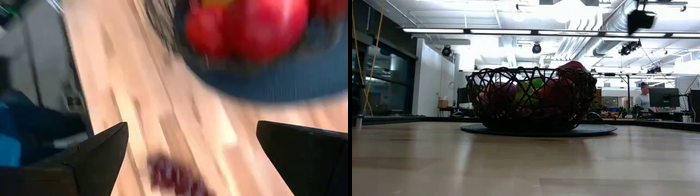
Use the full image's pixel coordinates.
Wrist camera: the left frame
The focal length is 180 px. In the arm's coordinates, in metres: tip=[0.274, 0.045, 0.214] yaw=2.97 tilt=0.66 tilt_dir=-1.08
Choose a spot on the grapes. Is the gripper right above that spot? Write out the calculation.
Grapes: at (174, 174)
Spot straight below the gripper: (237, 125)
Gap right in the picture ≈ -0.114 m
Gap up in the picture ≈ -0.090 m
Picture right, in the arm's axes = (cos(yaw), sin(yaw)) = (cos(2.97), sin(2.97)) = (-0.985, 0.171)
Picture up, in the arm's axes = (-sin(yaw), cos(yaw)) = (-0.171, -0.985)
Move = gap right * picture right + gap up * picture up = -0.114 * (-0.985, 0.171) + (-0.090) * (-0.171, -0.985) = (0.128, 0.069) m
New position = tip + move = (0.274, 0.045) + (0.128, 0.069) = (0.402, 0.114) m
Length of the move = sqrt(0.128^2 + 0.069^2) = 0.145 m
Lined up (within 0.02 m)? 0.145 >= 0.02, so no
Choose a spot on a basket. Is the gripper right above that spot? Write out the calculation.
Basket: at (272, 87)
Spot straight below the gripper: (237, 125)
Gap right in the picture ≈ 0.057 m
Gap up in the picture ≈ 0.061 m
Picture right, in the arm's axes = (cos(yaw), sin(yaw)) = (cos(2.97), sin(2.97)) = (-0.985, 0.171)
Picture up, in the arm's axes = (-sin(yaw), cos(yaw)) = (-0.171, -0.985)
Move = gap right * picture right + gap up * picture up = 0.057 * (-0.985, 0.171) + 0.061 * (-0.171, -0.985) = (-0.067, -0.050) m
New position = tip + move = (0.274, 0.045) + (-0.067, -0.050) = (0.207, -0.005) m
Length of the move = sqrt((-0.067)^2 + (-0.050)^2) = 0.084 m
Lined up (within 0.02 m)? 0.084 >= 0.02, so no
